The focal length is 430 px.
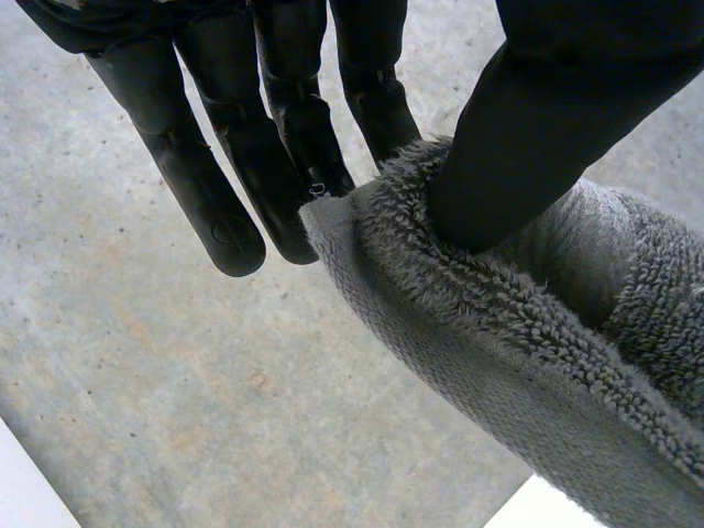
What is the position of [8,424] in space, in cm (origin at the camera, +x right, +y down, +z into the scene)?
(-51.4, 23.3, 63.8)

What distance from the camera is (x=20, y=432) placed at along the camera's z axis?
0.637 metres

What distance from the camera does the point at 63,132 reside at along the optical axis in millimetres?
722

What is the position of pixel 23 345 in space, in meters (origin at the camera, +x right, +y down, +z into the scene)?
(-0.507, 0.121, 0.658)

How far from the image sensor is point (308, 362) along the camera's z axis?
701 millimetres

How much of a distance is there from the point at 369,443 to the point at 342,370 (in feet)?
0.405

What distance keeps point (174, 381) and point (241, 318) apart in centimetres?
14.0

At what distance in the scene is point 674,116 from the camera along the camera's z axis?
2.868ft

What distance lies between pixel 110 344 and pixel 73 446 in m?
0.155

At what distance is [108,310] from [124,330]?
0.137ft

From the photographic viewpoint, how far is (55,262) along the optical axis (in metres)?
0.685

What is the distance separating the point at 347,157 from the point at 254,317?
1.066 ft

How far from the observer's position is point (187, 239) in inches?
28.19

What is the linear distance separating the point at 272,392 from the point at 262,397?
0.017 m

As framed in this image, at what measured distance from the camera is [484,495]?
0.694 m

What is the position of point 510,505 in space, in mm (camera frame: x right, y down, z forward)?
(250, 377, 679)

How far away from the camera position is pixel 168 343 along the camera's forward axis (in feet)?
2.241

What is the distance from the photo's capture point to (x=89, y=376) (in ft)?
2.169
